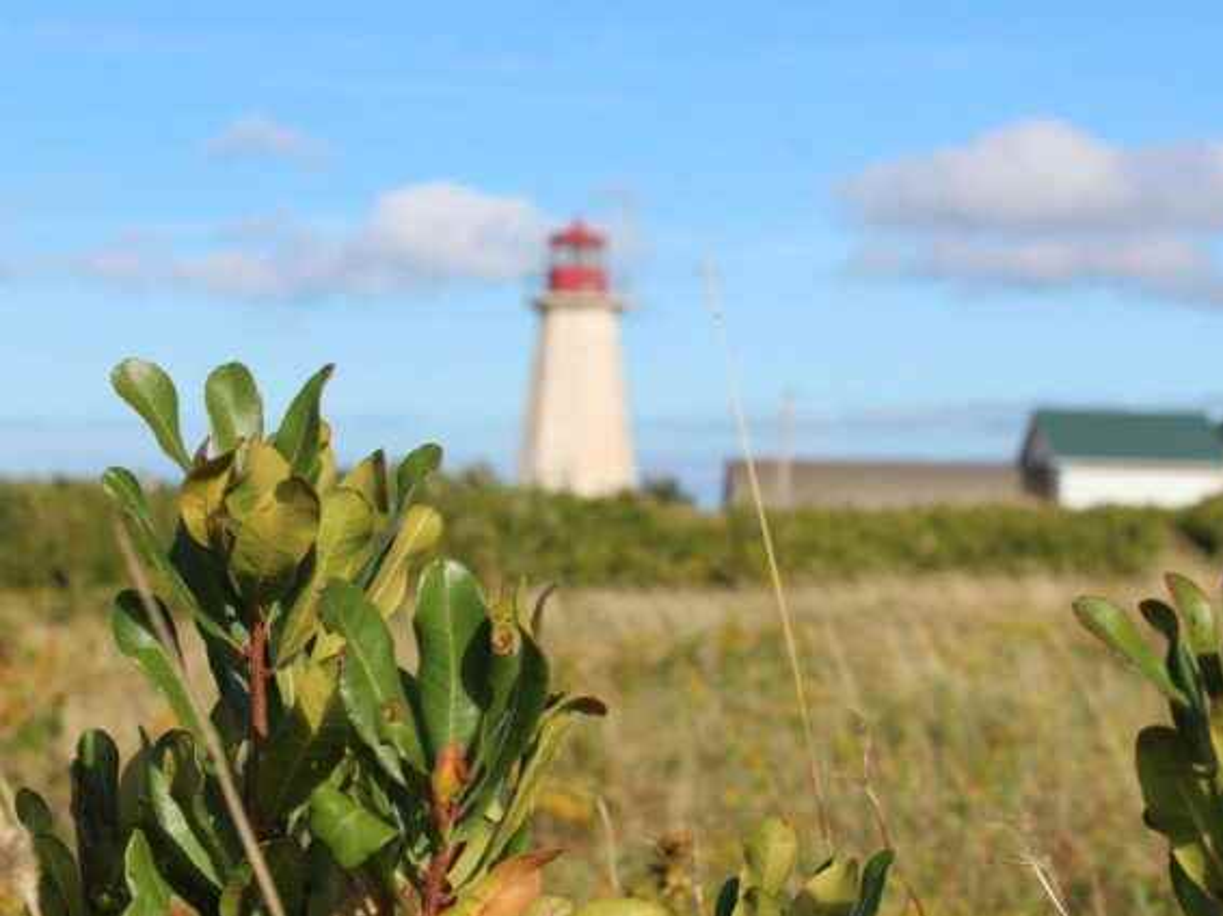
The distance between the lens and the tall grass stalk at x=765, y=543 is 1.45 metres.
